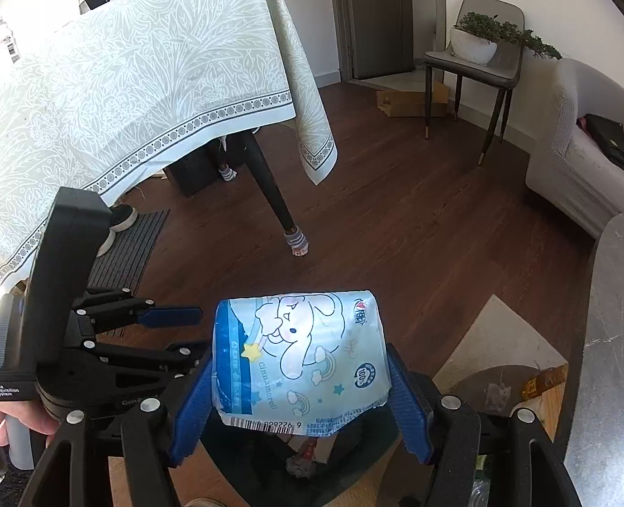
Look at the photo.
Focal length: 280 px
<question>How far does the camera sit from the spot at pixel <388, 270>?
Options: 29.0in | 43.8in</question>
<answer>29.0in</answer>
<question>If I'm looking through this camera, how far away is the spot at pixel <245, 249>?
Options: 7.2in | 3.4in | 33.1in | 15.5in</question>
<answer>33.1in</answer>
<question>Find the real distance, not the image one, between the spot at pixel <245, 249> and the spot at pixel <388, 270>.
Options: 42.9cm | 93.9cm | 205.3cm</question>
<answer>42.9cm</answer>
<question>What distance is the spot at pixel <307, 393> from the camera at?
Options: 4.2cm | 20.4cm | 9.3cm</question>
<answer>9.3cm</answer>
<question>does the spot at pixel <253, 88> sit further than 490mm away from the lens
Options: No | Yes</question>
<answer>No</answer>
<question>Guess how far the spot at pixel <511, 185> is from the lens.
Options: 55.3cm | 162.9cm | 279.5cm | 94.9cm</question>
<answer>94.9cm</answer>
